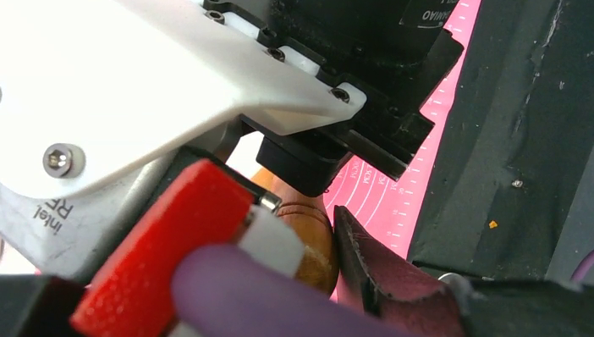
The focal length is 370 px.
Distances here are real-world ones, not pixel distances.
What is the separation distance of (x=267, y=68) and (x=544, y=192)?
31.8 cm

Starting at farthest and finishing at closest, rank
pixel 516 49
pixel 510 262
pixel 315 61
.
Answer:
pixel 510 262 > pixel 516 49 > pixel 315 61

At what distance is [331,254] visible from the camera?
0.306 ft

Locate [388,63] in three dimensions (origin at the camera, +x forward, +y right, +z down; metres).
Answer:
(0.108, 0.027, -0.031)

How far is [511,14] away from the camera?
0.281 m

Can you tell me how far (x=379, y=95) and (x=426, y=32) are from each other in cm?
2.6

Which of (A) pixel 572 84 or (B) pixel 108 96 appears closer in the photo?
(B) pixel 108 96

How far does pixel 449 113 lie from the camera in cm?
29.5

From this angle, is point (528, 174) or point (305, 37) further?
point (528, 174)

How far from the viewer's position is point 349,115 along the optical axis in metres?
0.094

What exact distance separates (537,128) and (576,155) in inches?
1.73

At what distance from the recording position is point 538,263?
12.48 inches

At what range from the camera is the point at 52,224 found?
0.063 m

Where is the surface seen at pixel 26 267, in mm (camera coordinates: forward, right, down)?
(308, -224, 82)

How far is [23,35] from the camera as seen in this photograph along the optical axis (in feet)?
0.198

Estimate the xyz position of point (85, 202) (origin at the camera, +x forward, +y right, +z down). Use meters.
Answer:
(0.062, -0.036, 0.006)

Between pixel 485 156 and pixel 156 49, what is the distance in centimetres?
30.2

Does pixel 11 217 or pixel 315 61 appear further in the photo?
pixel 315 61

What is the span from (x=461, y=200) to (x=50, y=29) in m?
0.310

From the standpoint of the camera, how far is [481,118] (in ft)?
0.968

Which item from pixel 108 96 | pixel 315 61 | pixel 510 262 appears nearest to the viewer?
pixel 108 96

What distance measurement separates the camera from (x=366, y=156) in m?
0.096

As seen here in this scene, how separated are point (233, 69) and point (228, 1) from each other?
5.6cm
